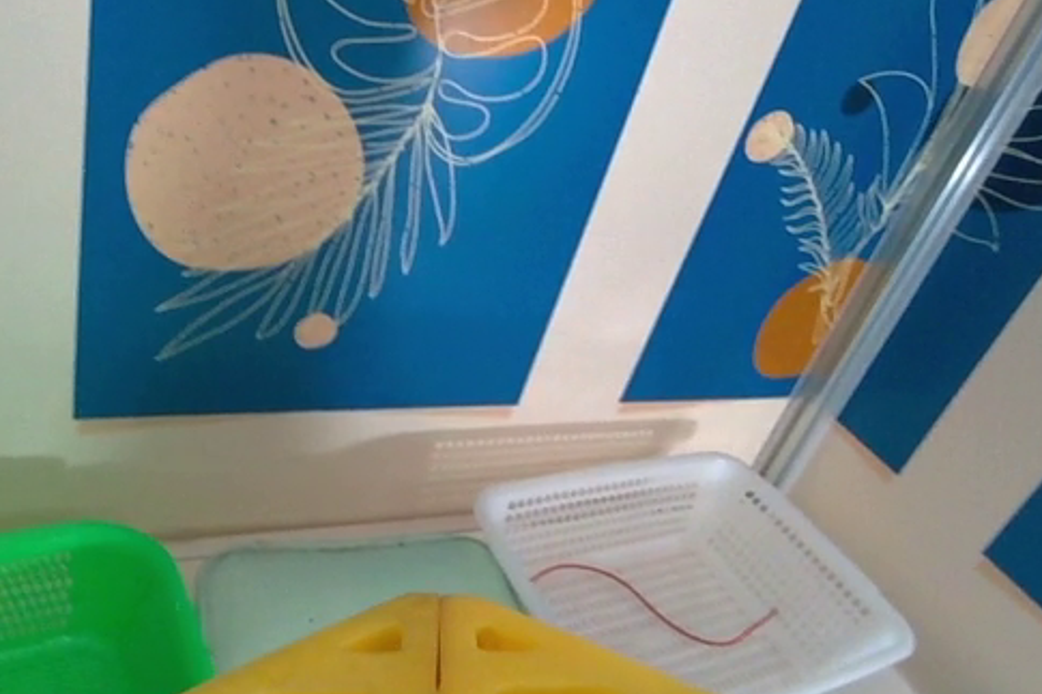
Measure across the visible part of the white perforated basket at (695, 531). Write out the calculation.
Real size ≈ 37.3 cm
Edge pixels: (507, 483), (907, 652)
Size in the image = √((907 - 507)² + (652 - 483)²) = 434 px
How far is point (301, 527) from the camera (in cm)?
84.4
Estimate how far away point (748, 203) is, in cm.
80.3
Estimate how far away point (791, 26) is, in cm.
70.4
